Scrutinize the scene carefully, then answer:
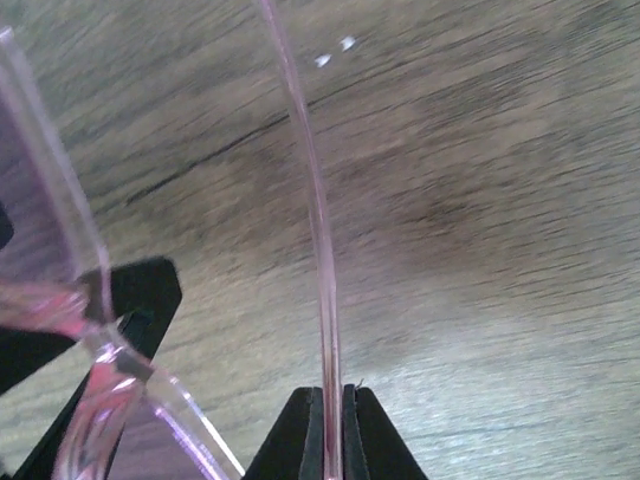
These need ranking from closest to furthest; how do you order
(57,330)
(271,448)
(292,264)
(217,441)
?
(271,448) < (57,330) < (292,264) < (217,441)

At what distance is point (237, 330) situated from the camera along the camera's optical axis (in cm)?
15.4

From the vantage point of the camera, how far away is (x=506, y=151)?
0.381 feet

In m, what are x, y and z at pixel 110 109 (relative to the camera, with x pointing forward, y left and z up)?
(0.154, 0.070, 0.044)

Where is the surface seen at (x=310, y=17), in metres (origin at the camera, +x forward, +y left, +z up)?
(0.127, 0.003, 0.061)

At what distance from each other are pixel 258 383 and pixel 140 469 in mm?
72

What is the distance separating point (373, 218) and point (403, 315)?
30mm

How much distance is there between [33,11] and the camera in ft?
0.517

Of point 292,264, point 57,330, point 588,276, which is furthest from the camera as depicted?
point 292,264

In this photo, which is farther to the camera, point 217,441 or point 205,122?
point 217,441

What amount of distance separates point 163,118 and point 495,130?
0.100 metres

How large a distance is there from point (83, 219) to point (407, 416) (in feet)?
0.431

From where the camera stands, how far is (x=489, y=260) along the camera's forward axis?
12.3 cm

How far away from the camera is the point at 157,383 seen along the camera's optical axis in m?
0.170

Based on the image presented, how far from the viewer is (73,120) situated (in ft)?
0.526

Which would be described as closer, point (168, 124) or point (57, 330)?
point (57, 330)

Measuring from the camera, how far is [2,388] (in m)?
0.081

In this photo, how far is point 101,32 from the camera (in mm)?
150

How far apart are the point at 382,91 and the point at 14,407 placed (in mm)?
204

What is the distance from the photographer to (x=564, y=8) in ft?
0.349

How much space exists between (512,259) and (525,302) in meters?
0.012

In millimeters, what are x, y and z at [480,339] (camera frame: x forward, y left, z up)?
(127, -45, -28)

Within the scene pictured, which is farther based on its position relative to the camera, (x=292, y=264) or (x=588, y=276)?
(x=292, y=264)
